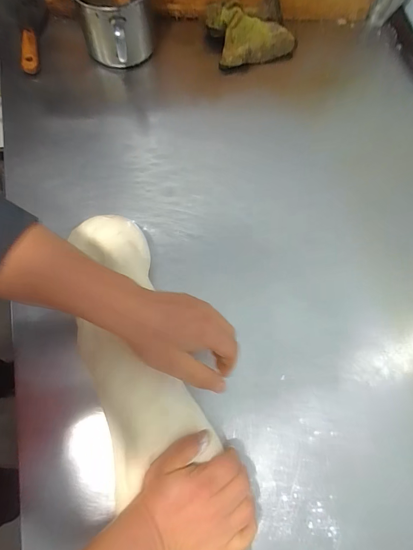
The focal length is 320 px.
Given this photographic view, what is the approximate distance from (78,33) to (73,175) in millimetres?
355

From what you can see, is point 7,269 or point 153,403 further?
point 153,403

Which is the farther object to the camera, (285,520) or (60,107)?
(60,107)

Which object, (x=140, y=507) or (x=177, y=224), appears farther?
(x=177, y=224)

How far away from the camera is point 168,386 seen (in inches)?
14.10

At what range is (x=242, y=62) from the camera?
0.61 metres

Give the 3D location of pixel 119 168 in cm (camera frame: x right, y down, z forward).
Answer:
(-14.7, -17.8, 52.7)

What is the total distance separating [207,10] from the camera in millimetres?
627

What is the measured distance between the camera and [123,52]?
54.8 cm

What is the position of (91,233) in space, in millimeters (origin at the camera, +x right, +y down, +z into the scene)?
(-155, -56, 420)

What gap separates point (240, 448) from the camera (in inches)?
16.18

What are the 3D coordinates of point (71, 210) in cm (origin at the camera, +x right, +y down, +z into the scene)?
(-21.6, -10.3, 49.5)

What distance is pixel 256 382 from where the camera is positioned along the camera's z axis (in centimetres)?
44.1

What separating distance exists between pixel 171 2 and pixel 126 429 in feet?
2.46

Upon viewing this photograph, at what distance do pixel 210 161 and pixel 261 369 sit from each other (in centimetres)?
33.2

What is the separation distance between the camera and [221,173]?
521 millimetres

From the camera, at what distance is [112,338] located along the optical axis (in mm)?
369

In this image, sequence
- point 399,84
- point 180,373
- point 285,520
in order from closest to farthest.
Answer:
point 180,373, point 285,520, point 399,84

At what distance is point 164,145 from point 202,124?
0.330 feet

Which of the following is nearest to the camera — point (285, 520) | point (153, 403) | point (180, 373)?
point (180, 373)

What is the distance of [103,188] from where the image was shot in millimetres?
514

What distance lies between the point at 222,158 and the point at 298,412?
398mm

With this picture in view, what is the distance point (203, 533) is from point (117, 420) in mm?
140
